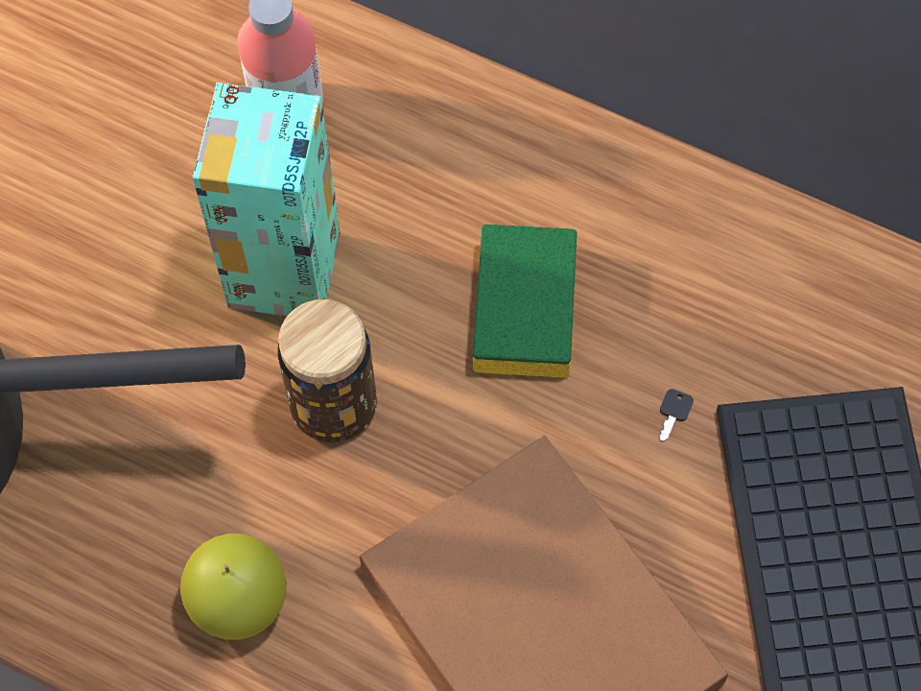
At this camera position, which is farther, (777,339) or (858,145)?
(858,145)

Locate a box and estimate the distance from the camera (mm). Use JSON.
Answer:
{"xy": [268, 198], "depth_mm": 1235}

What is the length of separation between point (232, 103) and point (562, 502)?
0.344 metres

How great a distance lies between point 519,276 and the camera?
1.371 m

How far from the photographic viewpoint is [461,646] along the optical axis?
126.6 centimetres

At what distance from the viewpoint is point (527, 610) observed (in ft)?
4.184

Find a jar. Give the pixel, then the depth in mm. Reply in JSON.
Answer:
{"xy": [327, 370], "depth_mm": 1251}

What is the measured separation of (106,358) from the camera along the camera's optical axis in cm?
123.8

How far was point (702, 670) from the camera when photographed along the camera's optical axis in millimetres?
1257

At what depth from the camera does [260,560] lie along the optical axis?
125.4 cm

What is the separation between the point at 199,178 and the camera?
1226mm

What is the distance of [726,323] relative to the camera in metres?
1.386

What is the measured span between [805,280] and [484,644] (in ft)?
1.185

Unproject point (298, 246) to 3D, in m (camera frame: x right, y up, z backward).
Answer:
(-0.107, 0.066, -1.289)

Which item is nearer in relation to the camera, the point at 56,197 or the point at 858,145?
the point at 56,197

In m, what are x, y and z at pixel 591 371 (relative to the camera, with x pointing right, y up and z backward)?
(0.092, -0.019, -1.372)

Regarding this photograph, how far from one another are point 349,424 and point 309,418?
2.9 cm

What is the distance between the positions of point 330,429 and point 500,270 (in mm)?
168

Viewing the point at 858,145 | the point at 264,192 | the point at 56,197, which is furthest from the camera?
the point at 858,145
